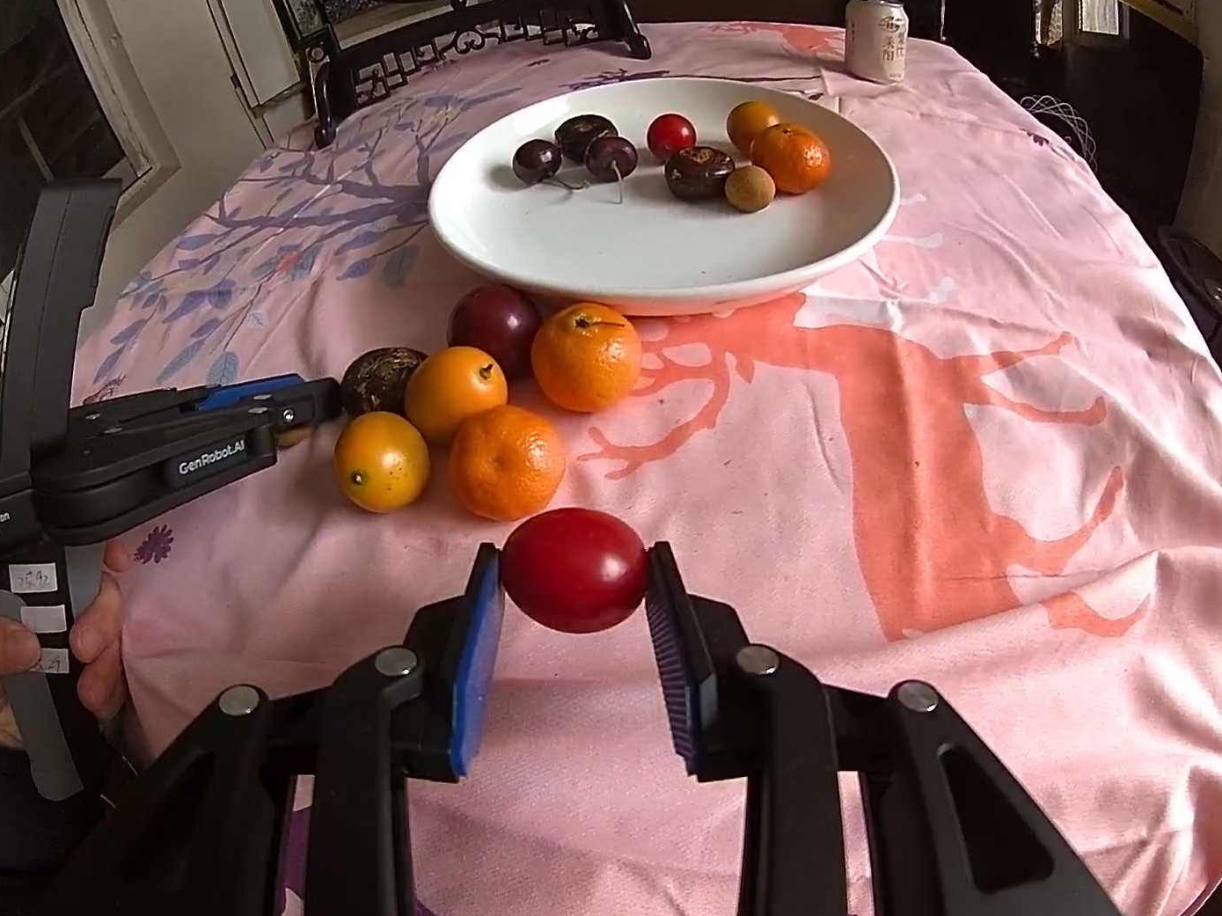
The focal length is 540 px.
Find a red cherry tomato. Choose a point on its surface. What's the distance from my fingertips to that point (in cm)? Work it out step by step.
Where the fingertips would meet: pixel (582, 571), depth ≈ 12.9 cm
Red cherry tomato: pixel (574, 570), depth ≈ 10.7 cm
Ahead = object depth - fingertip depth = 10.7 - 12.9 = -2.2 cm
Right of the fingertips ≈ -0.2 cm
Down from the fingertips ≈ -0.7 cm
Total distance = √(ahead² + right² + down²) = √((-2.2)² + (-0.2)² + (-0.7)²) = 2.3 cm
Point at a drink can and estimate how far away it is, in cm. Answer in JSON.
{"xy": [876, 37], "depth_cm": 35.4}
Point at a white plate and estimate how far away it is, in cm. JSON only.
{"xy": [586, 253], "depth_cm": 25.8}
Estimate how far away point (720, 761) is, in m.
0.064
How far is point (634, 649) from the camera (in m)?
0.148
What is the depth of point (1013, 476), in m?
0.150
